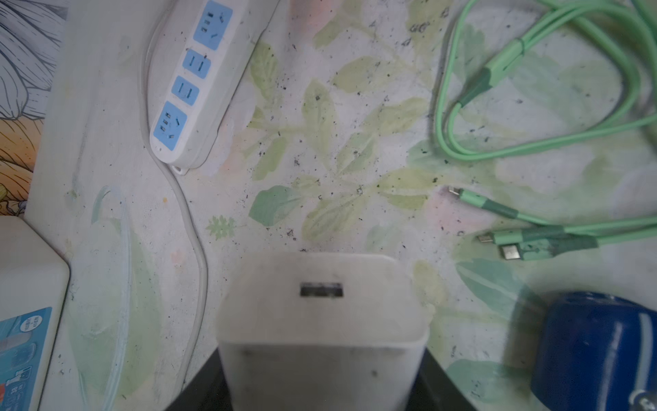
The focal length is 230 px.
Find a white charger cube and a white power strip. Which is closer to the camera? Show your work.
White charger cube: at (322, 327), depth ≈ 5.8 cm
White power strip: at (231, 22), depth ≈ 19.1 cm
Comparison: 5.8 < 19.1
Closer to the camera: white charger cube
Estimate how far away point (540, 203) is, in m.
0.131
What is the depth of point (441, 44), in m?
0.153
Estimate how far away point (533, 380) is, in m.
0.119
